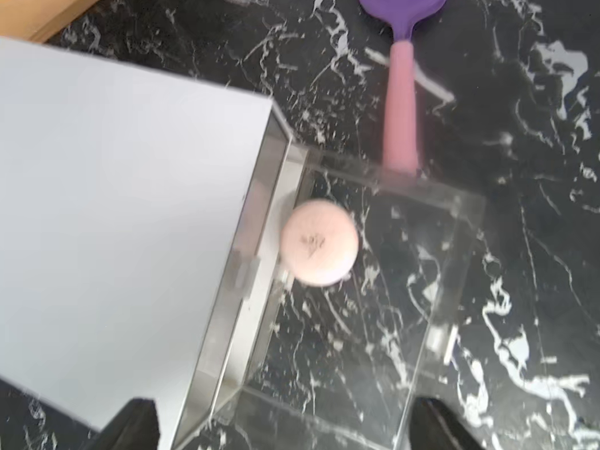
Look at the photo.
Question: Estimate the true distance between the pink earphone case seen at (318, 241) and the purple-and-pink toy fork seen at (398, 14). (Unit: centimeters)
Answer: 19.2

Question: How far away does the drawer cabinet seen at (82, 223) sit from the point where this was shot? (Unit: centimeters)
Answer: 18.7

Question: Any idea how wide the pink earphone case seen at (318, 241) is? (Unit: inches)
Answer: 1.9

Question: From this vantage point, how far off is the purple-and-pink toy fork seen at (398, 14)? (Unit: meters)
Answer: 0.307

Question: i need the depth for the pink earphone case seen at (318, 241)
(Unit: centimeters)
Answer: 23.5

